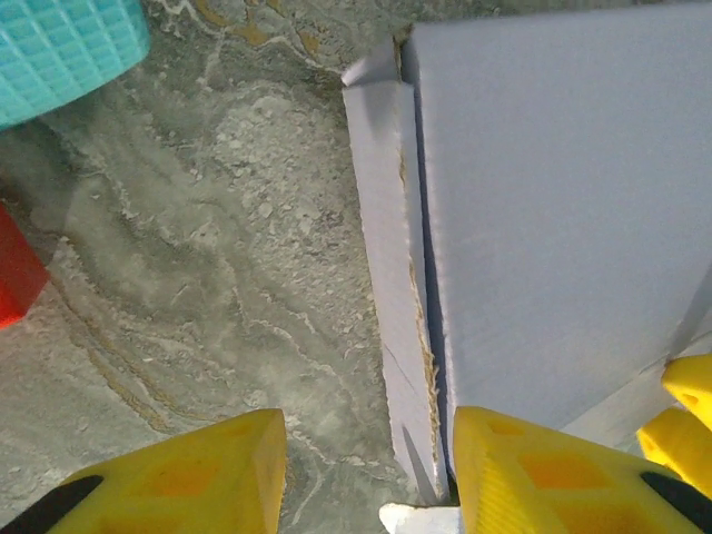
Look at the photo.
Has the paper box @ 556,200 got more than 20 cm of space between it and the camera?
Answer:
no
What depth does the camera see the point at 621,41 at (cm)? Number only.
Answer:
12.4
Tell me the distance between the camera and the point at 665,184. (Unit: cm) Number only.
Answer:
14.9
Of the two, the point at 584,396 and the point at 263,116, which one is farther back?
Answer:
point at 584,396
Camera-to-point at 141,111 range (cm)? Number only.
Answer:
10.3
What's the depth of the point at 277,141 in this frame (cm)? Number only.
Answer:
12.0
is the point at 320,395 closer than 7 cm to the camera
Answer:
no
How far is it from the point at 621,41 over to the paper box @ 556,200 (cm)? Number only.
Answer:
4.9
